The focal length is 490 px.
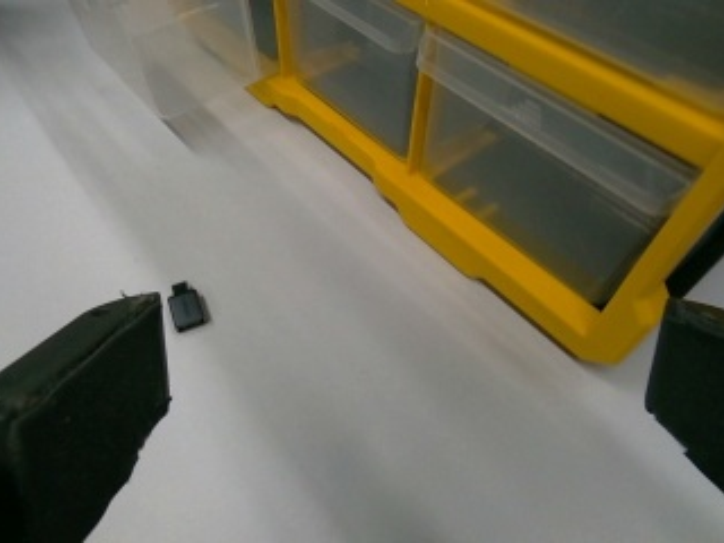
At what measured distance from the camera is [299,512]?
185mm

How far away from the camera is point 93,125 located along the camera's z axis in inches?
12.91

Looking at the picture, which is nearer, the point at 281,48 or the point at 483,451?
the point at 483,451

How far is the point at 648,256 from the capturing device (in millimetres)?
168

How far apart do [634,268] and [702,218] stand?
0.100 feet

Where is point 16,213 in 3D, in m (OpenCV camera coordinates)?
(-0.197, -0.033, 0.276)

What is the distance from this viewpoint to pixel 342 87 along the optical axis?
282 mm

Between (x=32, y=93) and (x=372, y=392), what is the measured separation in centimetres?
32.9

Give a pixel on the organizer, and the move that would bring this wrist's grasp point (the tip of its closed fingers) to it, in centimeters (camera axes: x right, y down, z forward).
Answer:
[602,159], offset (7.2, -4.4, 5.0)

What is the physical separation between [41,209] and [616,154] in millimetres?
292

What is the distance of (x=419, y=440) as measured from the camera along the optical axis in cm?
20.3

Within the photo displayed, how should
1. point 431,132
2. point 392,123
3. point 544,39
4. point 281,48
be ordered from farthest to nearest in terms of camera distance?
point 281,48
point 392,123
point 431,132
point 544,39

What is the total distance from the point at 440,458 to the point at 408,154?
14.8 cm

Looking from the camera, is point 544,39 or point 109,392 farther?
point 544,39

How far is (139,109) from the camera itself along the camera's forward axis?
340 mm

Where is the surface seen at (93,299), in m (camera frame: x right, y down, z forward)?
(-0.133, 0.014, 0.242)

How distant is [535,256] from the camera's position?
0.227 meters

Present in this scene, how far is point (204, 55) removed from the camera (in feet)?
0.929
